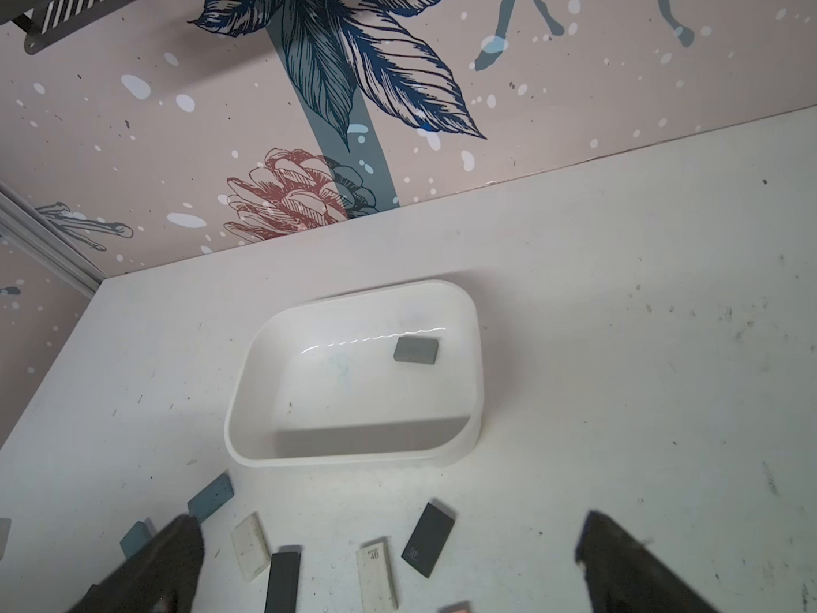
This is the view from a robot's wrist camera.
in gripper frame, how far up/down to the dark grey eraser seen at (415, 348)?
5.1 in down

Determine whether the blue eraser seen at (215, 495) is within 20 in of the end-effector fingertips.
yes

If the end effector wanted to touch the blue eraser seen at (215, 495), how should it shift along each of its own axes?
7.1 in left, then 9.7 in down, then 8.4 in forward

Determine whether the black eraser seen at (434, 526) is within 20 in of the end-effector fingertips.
yes

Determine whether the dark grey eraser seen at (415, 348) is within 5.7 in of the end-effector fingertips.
no

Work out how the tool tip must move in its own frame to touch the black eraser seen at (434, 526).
1.4 in right, then 7.8 in down, then 5.9 in forward

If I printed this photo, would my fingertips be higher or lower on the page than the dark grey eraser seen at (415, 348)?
lower

